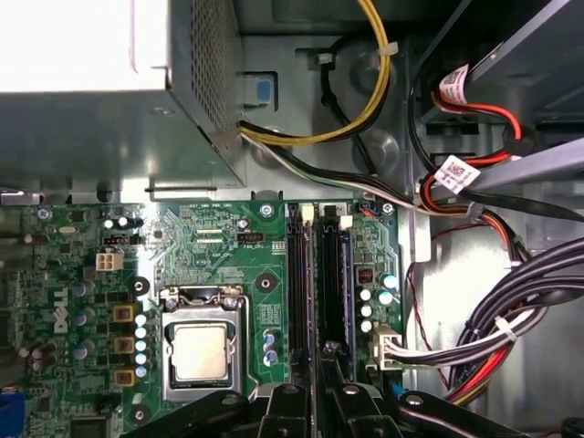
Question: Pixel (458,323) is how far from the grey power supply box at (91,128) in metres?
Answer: 0.23 metres

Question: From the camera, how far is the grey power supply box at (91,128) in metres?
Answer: 0.10 metres

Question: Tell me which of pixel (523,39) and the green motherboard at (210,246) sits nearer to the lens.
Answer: Pixel (523,39)

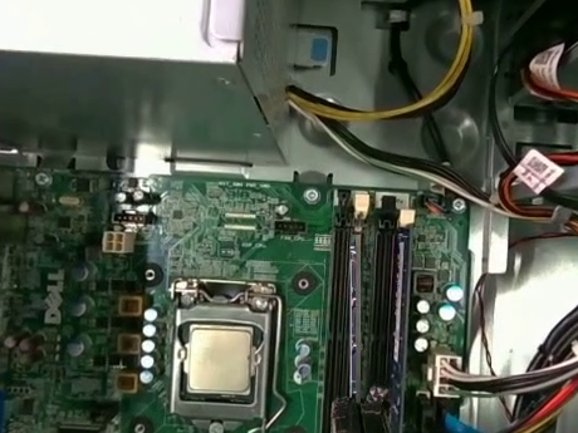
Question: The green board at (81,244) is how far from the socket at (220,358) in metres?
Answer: 0.09 metres

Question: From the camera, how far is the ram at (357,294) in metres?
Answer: 0.24 metres

